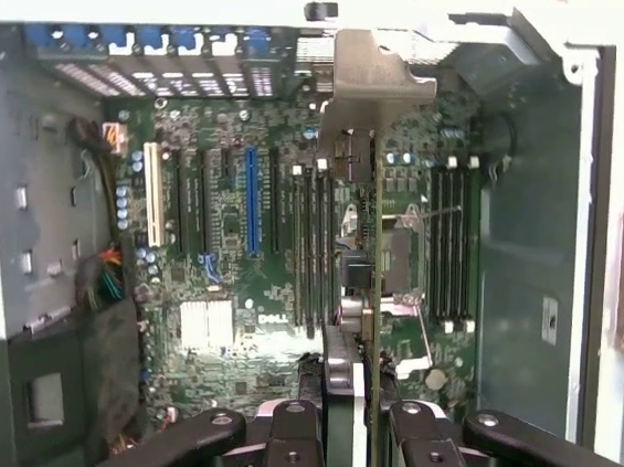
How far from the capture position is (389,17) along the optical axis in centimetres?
23.1

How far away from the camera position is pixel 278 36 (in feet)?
0.875

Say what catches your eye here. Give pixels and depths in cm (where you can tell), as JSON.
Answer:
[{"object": "gpu", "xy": [371, 305]}, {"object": "motherboard", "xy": [226, 250], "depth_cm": 38.4}]

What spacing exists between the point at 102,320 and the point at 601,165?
0.332 meters

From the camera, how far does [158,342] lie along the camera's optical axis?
386 mm

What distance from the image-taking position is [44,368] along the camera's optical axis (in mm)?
251

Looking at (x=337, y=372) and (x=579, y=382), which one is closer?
(x=337, y=372)

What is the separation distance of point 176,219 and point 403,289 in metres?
0.211

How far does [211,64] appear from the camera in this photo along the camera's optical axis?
0.285 metres

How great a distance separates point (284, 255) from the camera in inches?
15.25

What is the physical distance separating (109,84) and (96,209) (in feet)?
0.323

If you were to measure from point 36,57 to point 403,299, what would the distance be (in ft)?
1.063

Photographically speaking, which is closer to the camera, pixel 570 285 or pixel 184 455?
pixel 184 455

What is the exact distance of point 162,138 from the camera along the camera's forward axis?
37.4 centimetres

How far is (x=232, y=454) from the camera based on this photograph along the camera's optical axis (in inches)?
3.64

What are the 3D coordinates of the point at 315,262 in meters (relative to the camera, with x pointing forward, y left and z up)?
(0.388, -0.003, -0.026)

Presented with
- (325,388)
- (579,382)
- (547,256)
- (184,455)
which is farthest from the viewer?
(547,256)

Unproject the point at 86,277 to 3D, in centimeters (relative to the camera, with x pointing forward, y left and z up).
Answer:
(31.5, 16.2, -3.2)
